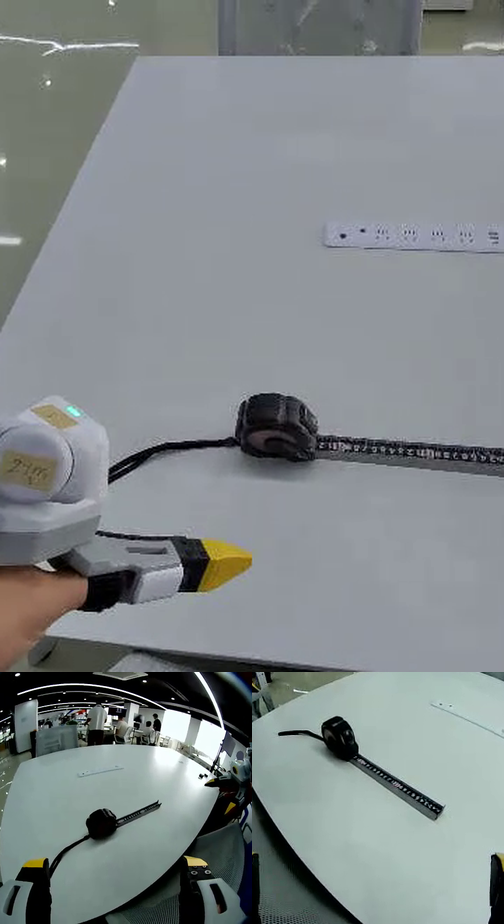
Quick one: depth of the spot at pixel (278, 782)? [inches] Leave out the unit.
15.7
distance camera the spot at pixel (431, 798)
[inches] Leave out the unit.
14.6
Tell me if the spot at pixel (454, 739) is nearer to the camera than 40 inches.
Yes
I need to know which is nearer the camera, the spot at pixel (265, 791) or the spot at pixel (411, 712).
spot at pixel (265, 791)
